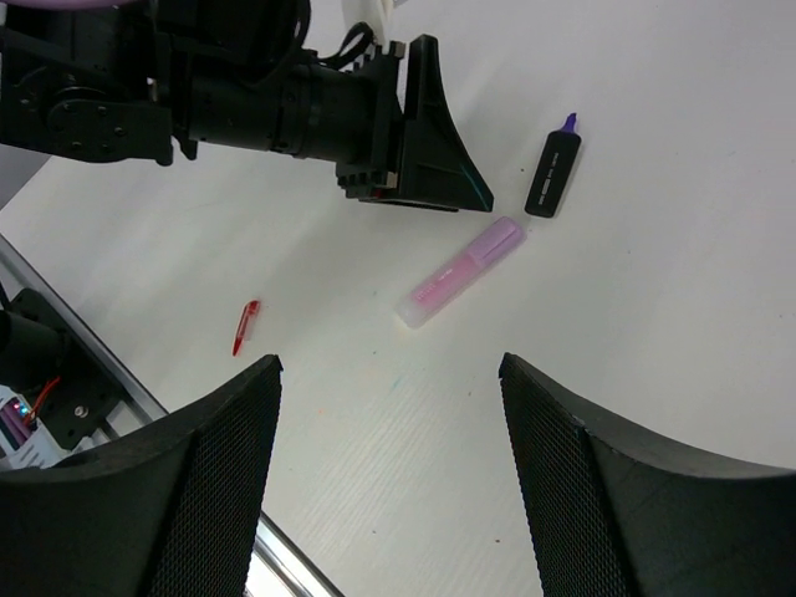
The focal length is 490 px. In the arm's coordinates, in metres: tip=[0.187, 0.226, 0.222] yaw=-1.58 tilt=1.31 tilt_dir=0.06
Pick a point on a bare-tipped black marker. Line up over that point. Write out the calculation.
Bare-tipped black marker: pixel (562, 146)
Spot straight below the gripper: (477, 454)
Gap right in the image ~ 0.091 m
Gap up in the image ~ 0.232 m
Image right, in the arm's axes = (cos(yaw), sin(yaw)) = (cos(-1.58), sin(-1.58)) = (-0.009, -1.000)
Image up, in the arm's axes = (-sin(yaw), cos(yaw)) = (1.000, -0.009)
Move = gap right * image right + gap up * image up = 0.091 * (-0.009, -1.000) + 0.232 * (1.000, -0.009) = (0.231, -0.093) m
New position = tip + move = (0.187, 0.226) + (0.231, -0.093) = (0.418, 0.133) m
Distance to move = sqrt(0.231**2 + (-0.093)**2) = 0.249 m
Lined up already (within 0.02 m)? 0.249 >= 0.02, so no
